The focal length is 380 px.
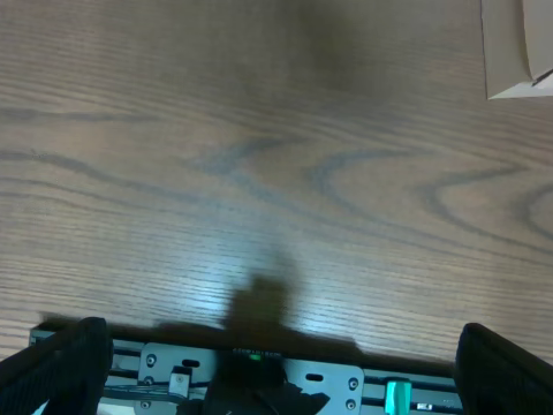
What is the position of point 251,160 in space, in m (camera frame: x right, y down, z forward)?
(-0.024, -0.045, 0.360)

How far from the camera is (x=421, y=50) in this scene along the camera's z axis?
0.36 meters

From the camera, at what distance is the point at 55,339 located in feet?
0.26

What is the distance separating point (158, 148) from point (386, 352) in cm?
29.5

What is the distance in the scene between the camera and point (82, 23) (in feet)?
1.18

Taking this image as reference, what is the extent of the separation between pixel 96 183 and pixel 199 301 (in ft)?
0.49

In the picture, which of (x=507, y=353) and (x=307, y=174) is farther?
(x=307, y=174)

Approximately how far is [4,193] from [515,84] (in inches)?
18.87

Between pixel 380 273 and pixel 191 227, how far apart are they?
187 millimetres

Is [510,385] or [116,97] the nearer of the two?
[510,385]

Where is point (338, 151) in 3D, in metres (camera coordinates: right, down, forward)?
(0.060, -0.054, 0.361)

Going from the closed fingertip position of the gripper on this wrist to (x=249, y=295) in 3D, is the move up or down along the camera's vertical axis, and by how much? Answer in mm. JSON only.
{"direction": "down", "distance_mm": 51}

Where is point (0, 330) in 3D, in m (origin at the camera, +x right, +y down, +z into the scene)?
(-0.263, 0.117, 0.357)

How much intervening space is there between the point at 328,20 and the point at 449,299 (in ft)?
0.97

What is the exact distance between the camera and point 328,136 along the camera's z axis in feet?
1.18

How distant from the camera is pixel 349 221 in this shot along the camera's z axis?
0.36 m

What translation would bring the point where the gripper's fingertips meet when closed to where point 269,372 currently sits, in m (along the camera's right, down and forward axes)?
(-0.007, 0.112, 0.234)

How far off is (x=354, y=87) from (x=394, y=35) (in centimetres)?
6.5

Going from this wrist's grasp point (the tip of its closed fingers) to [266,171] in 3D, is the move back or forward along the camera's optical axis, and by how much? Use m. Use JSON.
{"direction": "forward", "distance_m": 0.265}

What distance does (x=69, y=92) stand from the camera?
0.36 meters

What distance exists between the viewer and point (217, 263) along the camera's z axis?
1.179 ft

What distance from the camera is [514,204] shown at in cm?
36.2

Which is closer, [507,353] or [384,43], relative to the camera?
[507,353]

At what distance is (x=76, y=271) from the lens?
1.174 feet

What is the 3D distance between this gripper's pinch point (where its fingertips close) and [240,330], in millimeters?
280
